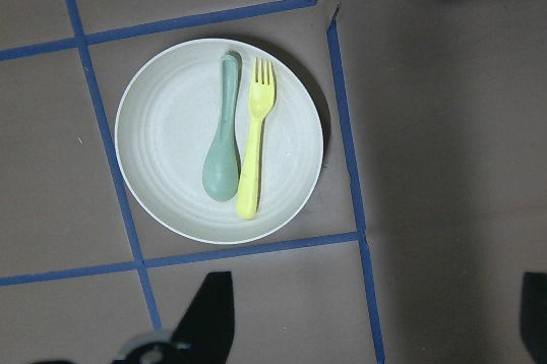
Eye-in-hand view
Let me know whether the plate seen at [168, 111] exceeds 100 mm in width. True or false? True
Give me the range from the camera to the fork seen at [262, 80]. 448 mm
What is the direct line distance between the spoon seen at [220, 167] and the plate seen at [168, 111]? 76 mm
camera to the plate seen at [168, 111] distance pls 470 mm
